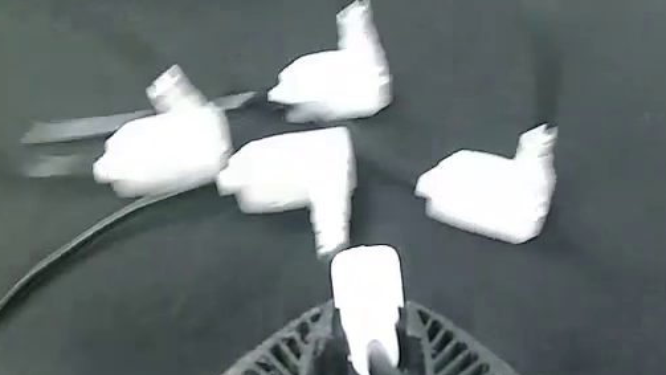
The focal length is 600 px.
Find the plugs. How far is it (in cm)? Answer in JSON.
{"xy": [295, 170], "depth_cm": 27.0}
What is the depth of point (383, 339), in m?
0.12
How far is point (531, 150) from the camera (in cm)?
27.6
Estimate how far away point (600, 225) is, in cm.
28.0
